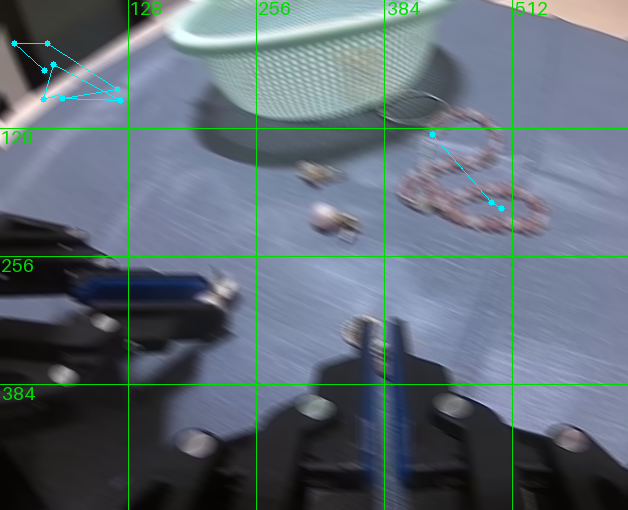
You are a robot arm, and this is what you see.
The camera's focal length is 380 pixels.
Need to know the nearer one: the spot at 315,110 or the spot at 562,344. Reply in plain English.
The spot at 562,344, by the look of it.
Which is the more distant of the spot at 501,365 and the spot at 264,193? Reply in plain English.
That would be the spot at 264,193.
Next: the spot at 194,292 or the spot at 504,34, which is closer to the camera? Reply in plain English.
The spot at 194,292 sits closer.
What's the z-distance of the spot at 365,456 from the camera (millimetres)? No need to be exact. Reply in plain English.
I'd say 68 mm.
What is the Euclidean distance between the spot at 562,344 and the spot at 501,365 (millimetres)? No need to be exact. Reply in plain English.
Best guess: 27 mm.
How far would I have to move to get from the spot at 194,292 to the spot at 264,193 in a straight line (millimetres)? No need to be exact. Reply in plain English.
My estimate is 73 mm.
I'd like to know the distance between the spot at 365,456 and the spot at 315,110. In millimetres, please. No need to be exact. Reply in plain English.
Roughly 204 mm in a straight line.
